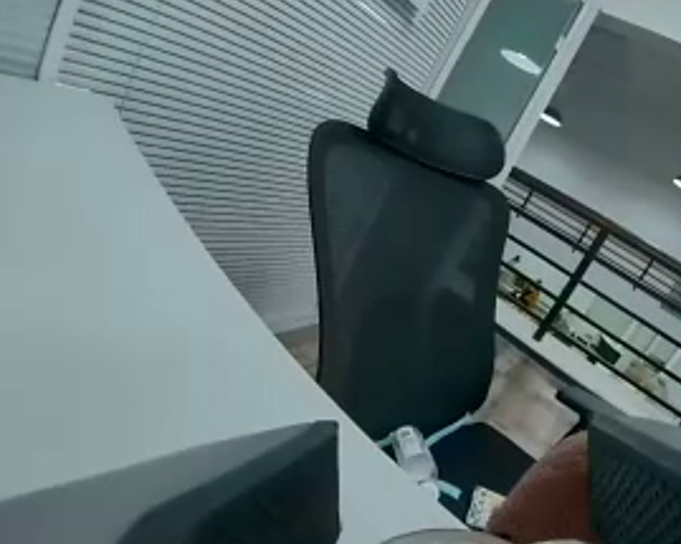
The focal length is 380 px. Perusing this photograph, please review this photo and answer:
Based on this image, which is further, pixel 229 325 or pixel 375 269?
pixel 375 269

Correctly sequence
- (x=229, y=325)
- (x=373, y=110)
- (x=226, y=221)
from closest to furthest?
(x=229, y=325) < (x=373, y=110) < (x=226, y=221)

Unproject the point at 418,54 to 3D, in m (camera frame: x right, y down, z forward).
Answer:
(0.226, -0.725, 1.144)

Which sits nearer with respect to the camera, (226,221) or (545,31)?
(226,221)

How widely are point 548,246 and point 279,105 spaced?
232.9 cm

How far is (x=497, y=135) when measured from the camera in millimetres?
779

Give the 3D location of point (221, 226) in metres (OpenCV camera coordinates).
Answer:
(-0.338, -0.125, 1.119)

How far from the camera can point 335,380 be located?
0.62 m

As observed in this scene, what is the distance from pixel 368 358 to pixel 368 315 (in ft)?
0.24

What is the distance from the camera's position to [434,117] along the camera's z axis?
721 mm

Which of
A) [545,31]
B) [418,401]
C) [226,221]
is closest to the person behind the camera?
[418,401]

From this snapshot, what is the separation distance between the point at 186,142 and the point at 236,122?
133 millimetres

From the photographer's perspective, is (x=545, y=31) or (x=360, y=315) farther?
(x=545, y=31)

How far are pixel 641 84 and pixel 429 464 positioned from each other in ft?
14.69

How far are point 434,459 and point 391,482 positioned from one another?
0.53 metres

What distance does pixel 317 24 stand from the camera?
34.98 inches

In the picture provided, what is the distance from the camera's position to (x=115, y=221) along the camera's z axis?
0.38m

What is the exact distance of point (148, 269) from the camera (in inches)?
13.44

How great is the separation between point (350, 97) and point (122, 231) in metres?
0.91

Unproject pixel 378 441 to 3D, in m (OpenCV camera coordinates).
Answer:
(0.060, 0.322, 0.707)

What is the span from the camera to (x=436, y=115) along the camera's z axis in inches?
28.52

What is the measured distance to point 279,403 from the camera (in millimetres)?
271

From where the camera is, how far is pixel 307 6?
33.14 inches
